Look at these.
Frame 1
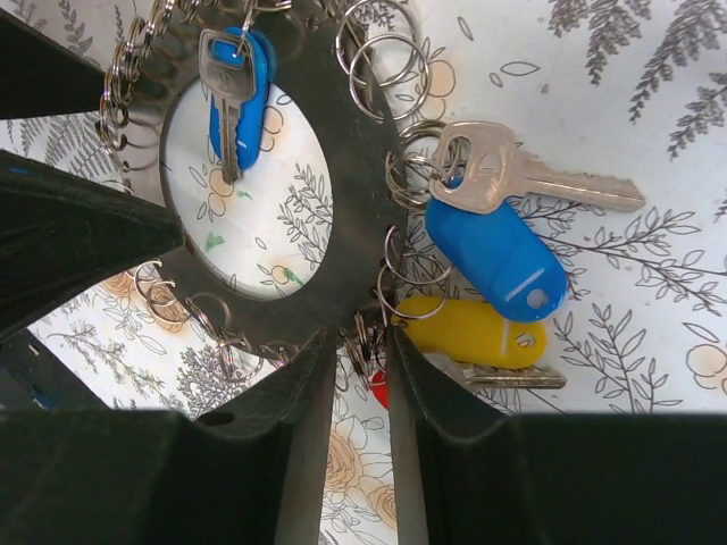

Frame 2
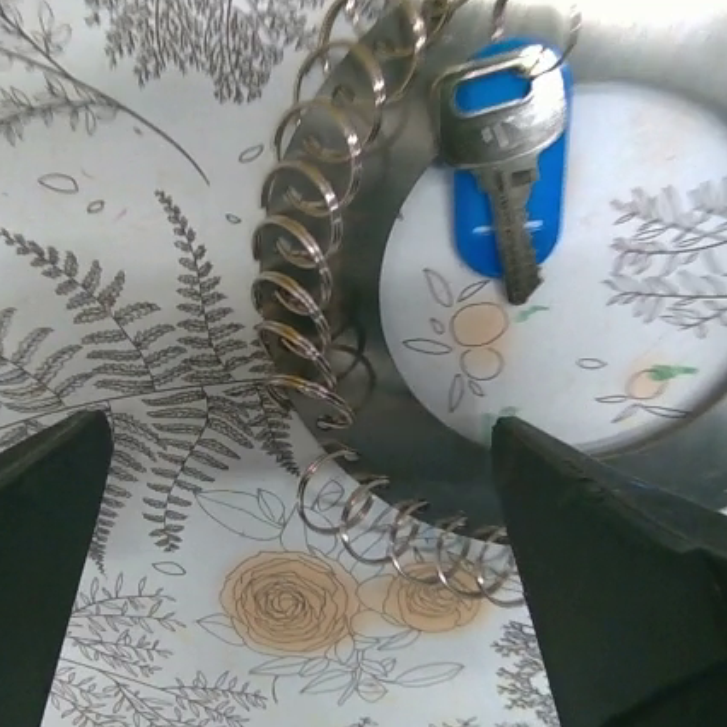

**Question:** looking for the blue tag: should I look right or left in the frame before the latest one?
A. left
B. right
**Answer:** B

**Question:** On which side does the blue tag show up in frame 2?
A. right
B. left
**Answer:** A

